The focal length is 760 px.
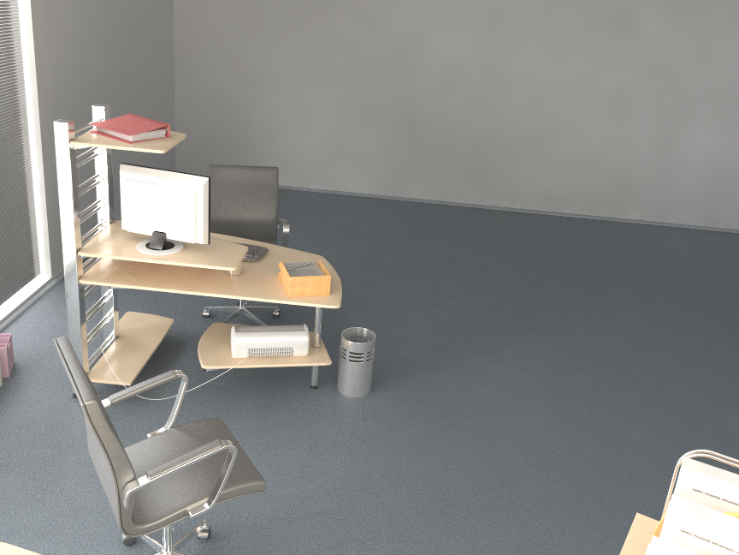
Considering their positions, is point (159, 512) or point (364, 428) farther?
point (364, 428)

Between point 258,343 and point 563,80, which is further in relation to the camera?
point 563,80

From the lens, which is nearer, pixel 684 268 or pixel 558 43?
pixel 684 268

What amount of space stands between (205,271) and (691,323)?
3882 mm

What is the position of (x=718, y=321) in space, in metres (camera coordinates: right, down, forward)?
(2.79, 0.35, 6.05)

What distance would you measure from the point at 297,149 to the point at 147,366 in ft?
13.7

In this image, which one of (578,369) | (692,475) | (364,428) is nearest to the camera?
(692,475)

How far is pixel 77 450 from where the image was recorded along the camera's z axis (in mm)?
3869

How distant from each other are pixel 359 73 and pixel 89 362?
15.5 ft

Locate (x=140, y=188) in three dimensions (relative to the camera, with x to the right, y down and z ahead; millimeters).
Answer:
(-1215, -470, 4029)

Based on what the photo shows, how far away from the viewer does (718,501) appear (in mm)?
1251

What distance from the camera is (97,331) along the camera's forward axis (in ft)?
14.7

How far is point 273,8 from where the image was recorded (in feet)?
25.6

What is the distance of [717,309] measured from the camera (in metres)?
6.28

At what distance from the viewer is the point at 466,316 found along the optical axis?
5.75m

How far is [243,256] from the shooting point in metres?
4.10

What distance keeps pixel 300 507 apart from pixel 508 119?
5.57 meters

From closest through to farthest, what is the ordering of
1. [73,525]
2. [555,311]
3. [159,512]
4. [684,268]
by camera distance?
[159,512] → [73,525] → [555,311] → [684,268]

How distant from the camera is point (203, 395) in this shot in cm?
444

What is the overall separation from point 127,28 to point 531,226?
4379mm

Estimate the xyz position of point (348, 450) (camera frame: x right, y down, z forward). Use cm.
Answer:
(-11, 92, 406)

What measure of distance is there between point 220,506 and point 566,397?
7.51 feet

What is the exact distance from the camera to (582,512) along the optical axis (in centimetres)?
374
